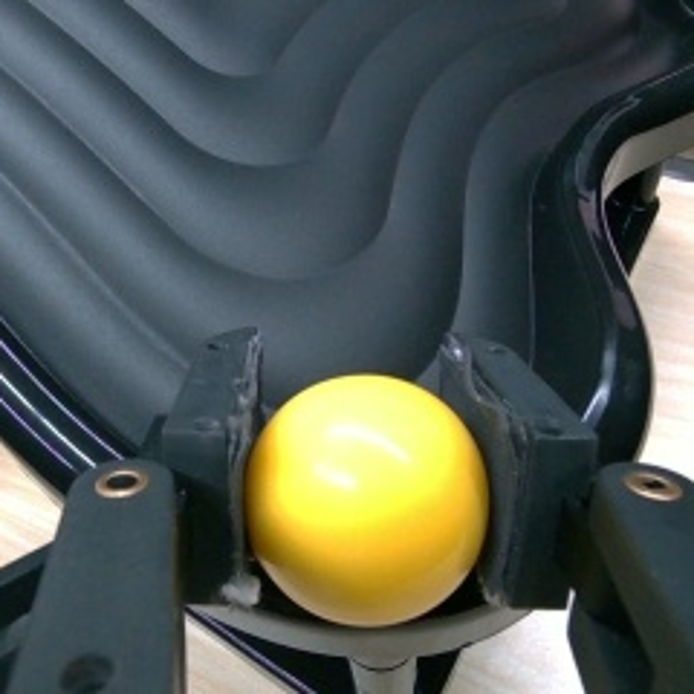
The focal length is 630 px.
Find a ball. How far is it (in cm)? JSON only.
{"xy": [368, 495], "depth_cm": 7.9}
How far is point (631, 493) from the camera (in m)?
0.069
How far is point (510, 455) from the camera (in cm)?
7.9
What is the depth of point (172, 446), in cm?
7.5
